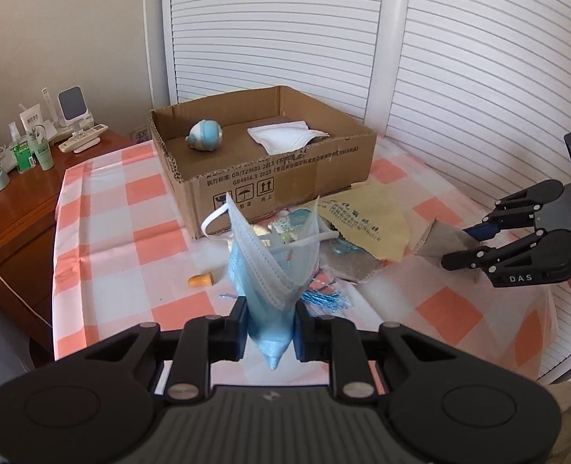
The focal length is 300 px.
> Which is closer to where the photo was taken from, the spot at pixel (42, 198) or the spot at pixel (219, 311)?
spot at pixel (219, 311)
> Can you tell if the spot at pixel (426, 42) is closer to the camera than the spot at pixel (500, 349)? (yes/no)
No
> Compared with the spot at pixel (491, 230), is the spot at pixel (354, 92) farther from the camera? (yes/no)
Yes
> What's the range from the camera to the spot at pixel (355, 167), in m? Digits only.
0.367
